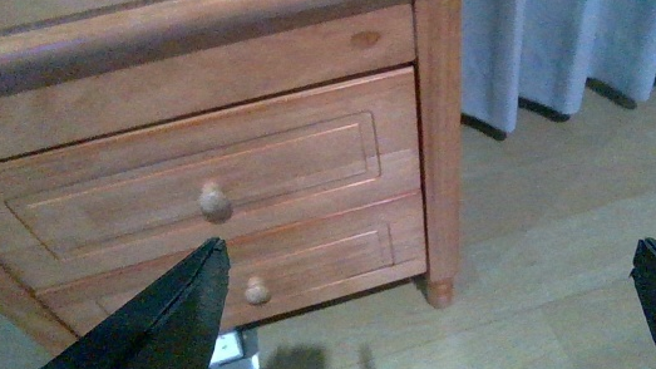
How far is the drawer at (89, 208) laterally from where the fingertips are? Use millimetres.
Left: 252 millimetres
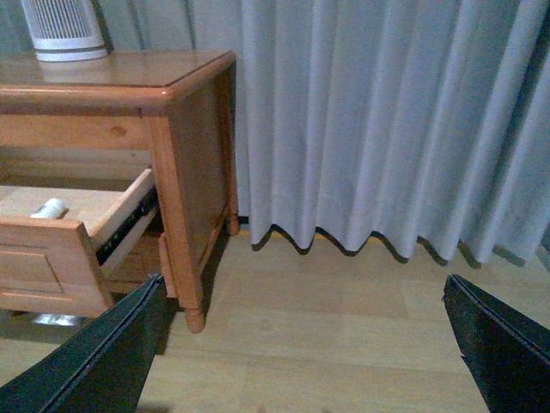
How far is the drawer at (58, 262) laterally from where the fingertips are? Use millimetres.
Left: 237 millimetres
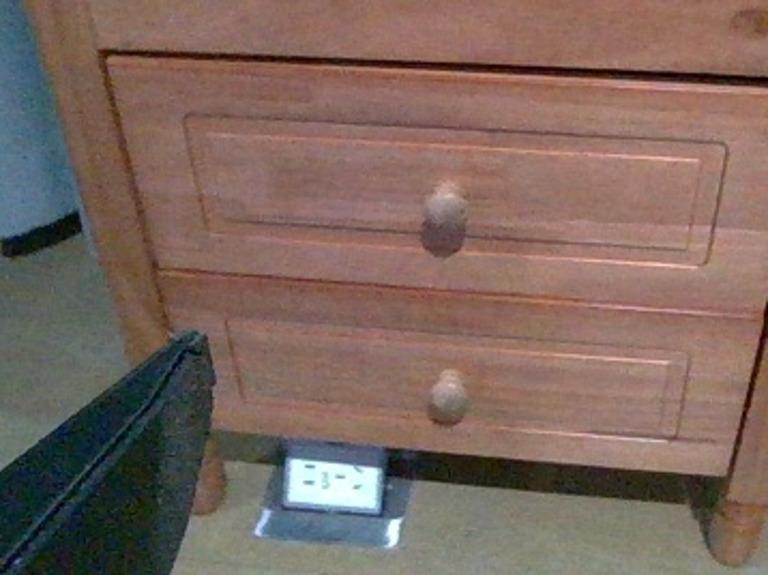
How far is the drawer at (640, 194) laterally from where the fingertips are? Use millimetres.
Right: 75 millimetres
